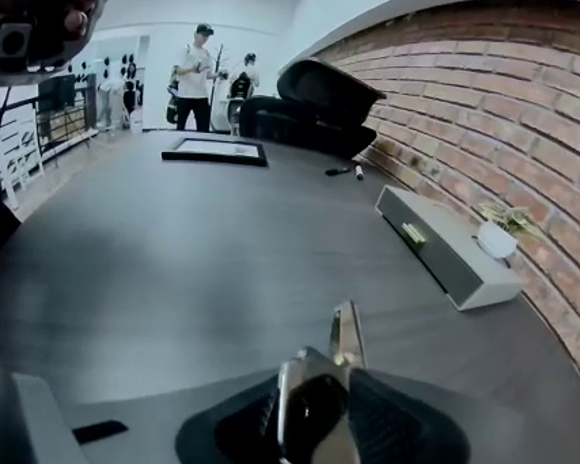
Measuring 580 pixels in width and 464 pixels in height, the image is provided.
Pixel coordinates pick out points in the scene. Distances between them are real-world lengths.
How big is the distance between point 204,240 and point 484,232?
1.162ft

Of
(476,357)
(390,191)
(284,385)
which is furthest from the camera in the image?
(390,191)

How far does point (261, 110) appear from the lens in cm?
58.6

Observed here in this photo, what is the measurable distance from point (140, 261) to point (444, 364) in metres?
0.27

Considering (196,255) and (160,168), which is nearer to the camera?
(196,255)

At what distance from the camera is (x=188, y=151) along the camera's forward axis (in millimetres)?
381

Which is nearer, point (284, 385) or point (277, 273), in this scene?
point (284, 385)

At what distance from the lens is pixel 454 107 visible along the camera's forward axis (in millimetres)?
430

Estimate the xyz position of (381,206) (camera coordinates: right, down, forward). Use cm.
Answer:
(15.9, -4.8, 34.1)

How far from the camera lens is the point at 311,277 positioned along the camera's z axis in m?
0.18

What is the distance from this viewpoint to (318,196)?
34.1cm

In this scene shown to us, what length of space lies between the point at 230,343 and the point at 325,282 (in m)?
0.10

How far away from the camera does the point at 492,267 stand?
0.18 m

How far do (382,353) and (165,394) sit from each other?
0.460ft

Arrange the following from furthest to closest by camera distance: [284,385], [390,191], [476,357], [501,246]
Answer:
1. [390,191]
2. [501,246]
3. [476,357]
4. [284,385]

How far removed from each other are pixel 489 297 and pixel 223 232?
31.9cm

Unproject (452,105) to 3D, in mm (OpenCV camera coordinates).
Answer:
(433, -381, 435)

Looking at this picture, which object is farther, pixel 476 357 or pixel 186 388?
pixel 476 357

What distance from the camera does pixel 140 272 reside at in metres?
0.15

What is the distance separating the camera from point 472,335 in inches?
5.60

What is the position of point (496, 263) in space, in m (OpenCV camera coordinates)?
(0.277, 0.032, 0.193)

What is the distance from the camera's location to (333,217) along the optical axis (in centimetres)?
28.6

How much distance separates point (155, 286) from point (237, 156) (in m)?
0.32
